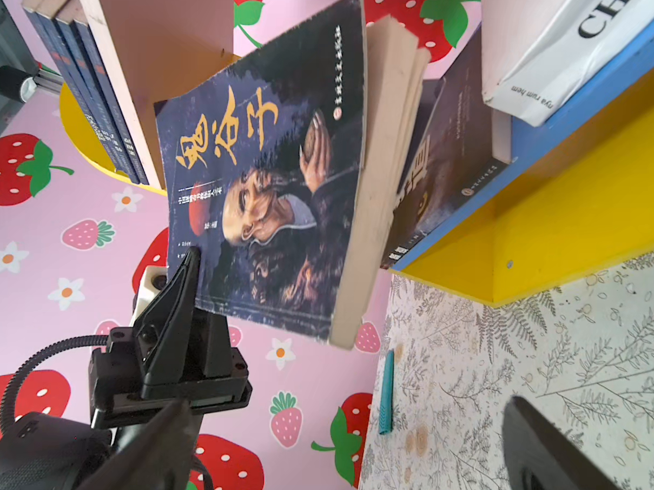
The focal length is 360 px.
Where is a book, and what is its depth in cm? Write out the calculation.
Location: (283, 143)
Endpoints: (238, 317), (306, 20)
Span in the image = √((306 − 238)² + (317 − 20)²) = 305 px
Real span ≈ 14.0 cm
Depth = focal length × real span ÷ span in the image = 360 × 14.0 ÷ 305 = 16.5 cm
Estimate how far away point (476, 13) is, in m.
0.53
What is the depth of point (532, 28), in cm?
17.3
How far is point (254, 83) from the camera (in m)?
0.19
